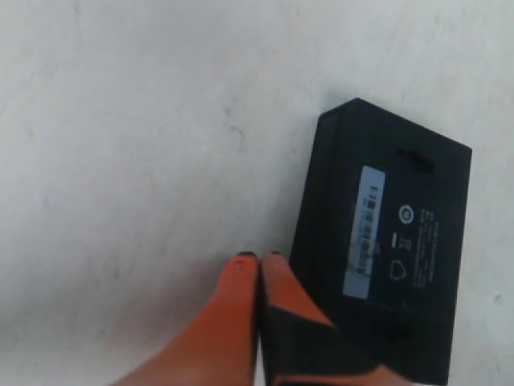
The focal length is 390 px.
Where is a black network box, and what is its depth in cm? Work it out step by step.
Position in the image: (377, 245)
Opposite edges: (296, 231), (461, 248)
Span in the image = √((461 − 296)² + (248 − 231)²) = 166 px
Actual span ≈ 5.6 cm
Distance = focal length × actual span / span in the image = 390 × 5.6 / 166 = 13.2 cm
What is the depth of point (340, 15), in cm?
15.5
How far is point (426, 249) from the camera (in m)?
0.129
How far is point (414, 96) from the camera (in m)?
0.165
